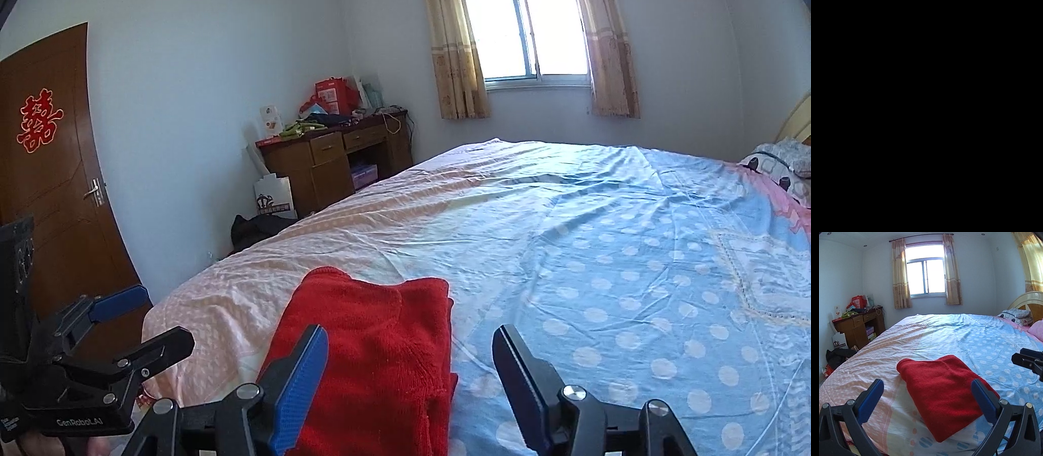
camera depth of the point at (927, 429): 17 cm
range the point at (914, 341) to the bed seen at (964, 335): 33 cm
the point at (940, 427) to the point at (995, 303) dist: 274 cm
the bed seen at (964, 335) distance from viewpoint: 68 cm
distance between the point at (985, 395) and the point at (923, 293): 250 cm
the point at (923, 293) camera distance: 225 cm
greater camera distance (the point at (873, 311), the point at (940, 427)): The point at (873, 311)
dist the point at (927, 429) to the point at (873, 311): 231 cm
